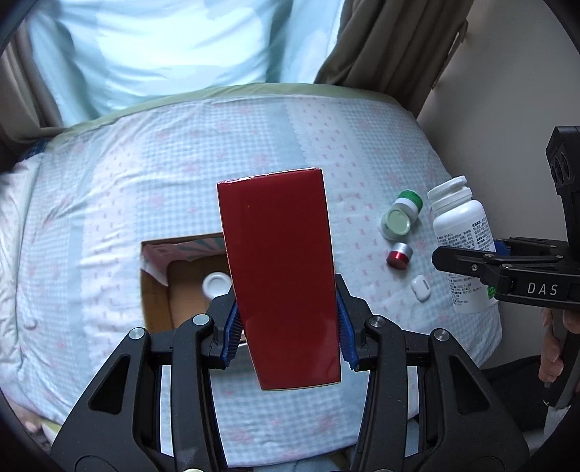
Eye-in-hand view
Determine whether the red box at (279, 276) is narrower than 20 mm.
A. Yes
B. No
B.
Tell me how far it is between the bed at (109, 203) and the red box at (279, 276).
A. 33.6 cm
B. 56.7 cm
B.
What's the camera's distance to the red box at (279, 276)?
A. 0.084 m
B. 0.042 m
A.
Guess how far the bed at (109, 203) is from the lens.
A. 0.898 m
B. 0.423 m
B.
